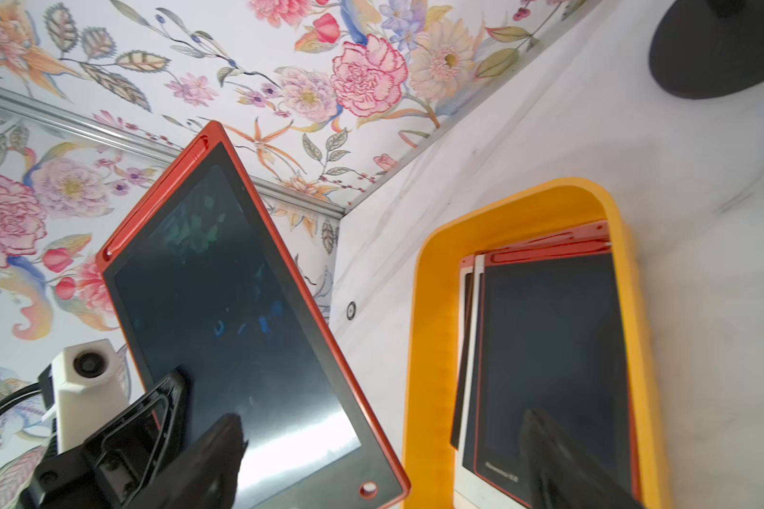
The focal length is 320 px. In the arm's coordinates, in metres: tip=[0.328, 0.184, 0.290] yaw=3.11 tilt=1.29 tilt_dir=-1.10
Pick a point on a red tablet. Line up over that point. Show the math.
Red tablet: at (214, 305)
Spot straight below the gripper: (734, 454)
Error right in the image ≈ -0.109 m
Error up in the image ≈ 0.068 m
Image right, in the arm's axes = (cos(yaw), sin(yaw)) = (cos(3.11), sin(3.11)) = (-1.000, 0.032)
Image up, in the arm's axes = (-sin(yaw), cos(yaw)) = (-0.032, -1.000)
Move = error right × image right + error up × image up = -0.109 × (-1.000, 0.032) + 0.068 × (-0.032, -1.000) = (0.107, -0.071) m
Target = tip + move = (0.328, 0.184) + (0.107, -0.071) = (0.435, 0.113) m
Distance to move = √(0.107² + (-0.071)²) = 0.128 m
Lined up to begin with (within 0.02 m)? 0.128 ≥ 0.02, so no
